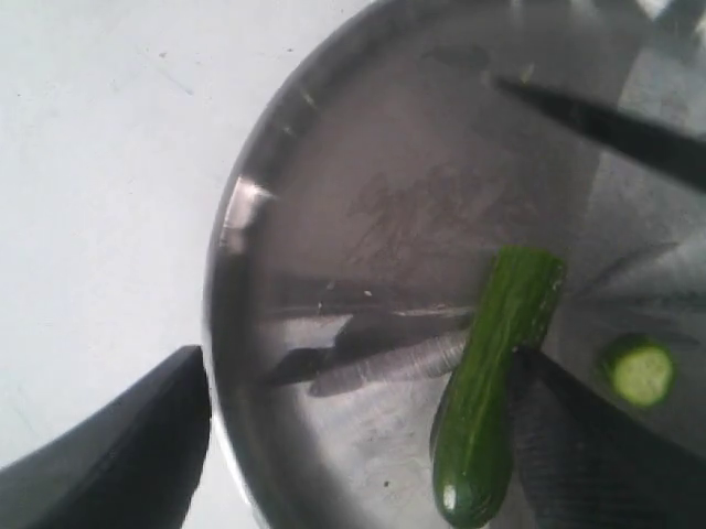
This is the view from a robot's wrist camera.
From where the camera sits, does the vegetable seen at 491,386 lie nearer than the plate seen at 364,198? yes
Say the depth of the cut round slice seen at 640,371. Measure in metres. 0.199 m
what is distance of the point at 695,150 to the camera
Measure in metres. 0.205 m
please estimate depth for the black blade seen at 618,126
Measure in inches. 8.3 in
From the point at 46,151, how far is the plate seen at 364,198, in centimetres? 12.7 cm
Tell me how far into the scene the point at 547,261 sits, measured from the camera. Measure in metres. 0.177 m
